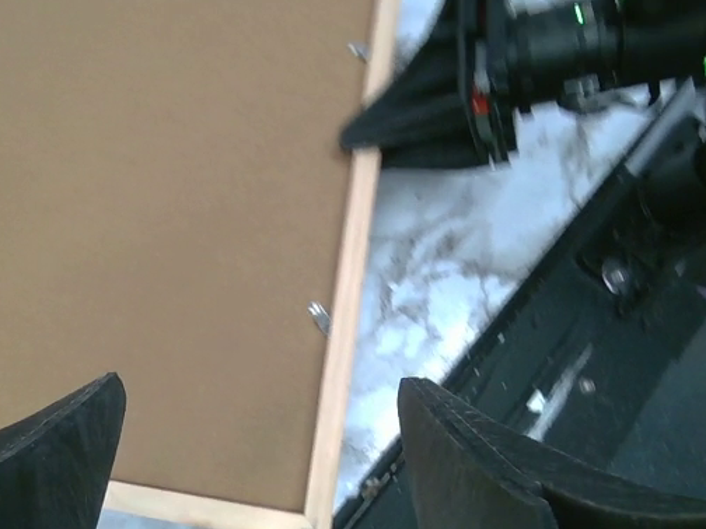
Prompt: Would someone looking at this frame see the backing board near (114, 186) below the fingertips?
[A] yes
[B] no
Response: B

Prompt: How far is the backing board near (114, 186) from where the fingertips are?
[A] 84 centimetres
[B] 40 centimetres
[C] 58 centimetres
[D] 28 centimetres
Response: D

